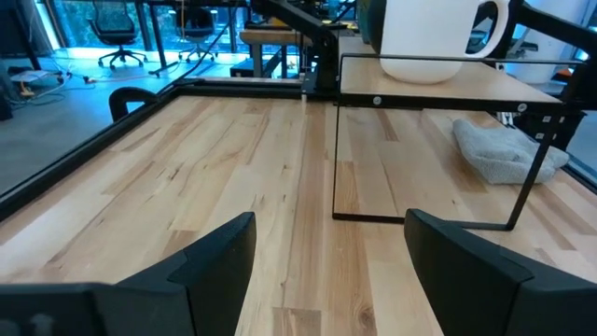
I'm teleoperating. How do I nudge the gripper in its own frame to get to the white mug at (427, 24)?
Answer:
Right by 109 mm, then up by 89 mm, then forward by 220 mm.
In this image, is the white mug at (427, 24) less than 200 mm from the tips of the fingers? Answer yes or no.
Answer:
No.
